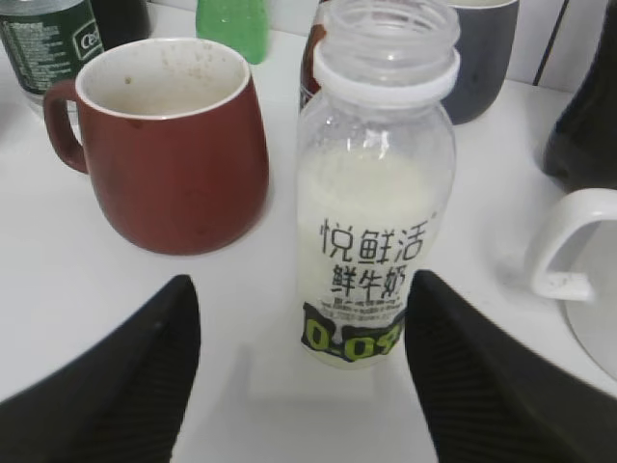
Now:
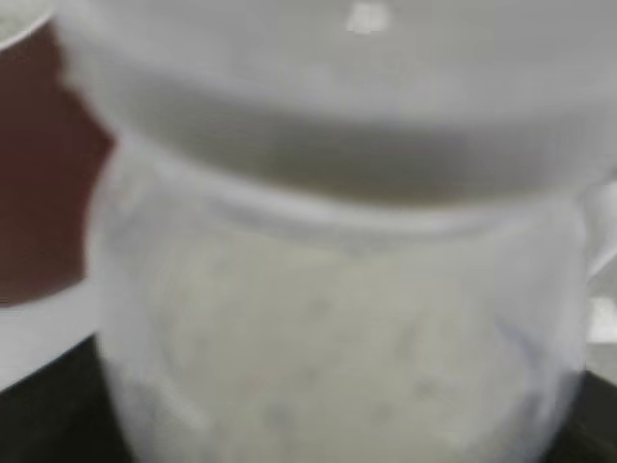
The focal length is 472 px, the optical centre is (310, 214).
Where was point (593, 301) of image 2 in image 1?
[575, 274]
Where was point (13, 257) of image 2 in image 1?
[211, 220]
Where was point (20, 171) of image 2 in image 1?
[225, 169]
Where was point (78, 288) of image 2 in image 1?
[237, 247]
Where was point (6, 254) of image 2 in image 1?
[208, 218]
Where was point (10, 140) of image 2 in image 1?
[224, 152]
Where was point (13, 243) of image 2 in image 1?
[213, 212]
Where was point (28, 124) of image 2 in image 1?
[233, 144]
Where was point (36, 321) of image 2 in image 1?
[214, 264]
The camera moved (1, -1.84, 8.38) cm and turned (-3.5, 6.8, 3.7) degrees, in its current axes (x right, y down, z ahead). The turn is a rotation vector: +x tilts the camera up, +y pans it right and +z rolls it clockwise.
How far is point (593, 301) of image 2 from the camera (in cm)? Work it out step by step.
Match in image 1: (575, 274)
Lens distortion: small
Corrected for the turn = (575, 274) rotated by (3.5, -6.8, -3.7) degrees = (507, 228)
Disparity in x = 507 - 593 = -86 px
Pixels from centre = 507 - 310 = 197 px
Depth = (focal length * move right - pixels from centre * move ahead) / disparity = (472 * 1 - 197 * 8.38) / (-86) = (472 - 1650.86) / (-86) = -1178.86 / (-86) = 13.7 cm
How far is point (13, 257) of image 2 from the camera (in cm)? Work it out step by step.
Match in image 1: (211, 220)
Lens distortion: small
Corrected for the turn = (211, 220) rotated by (3.5, -6.8, -3.7) degrees = (150, 199)
Disparity in x = 150 - 13 = 137 px
Pixels from centre = 150 - 310 = -160 px
Depth = (focal length * move right - pixels from centre * move ahead) / disparity = (472 * 1 - (-160) * 8.38) / 137 = (472 - (-1340.8)) / 137 = 1812.8 / 137 = 13.2 cm
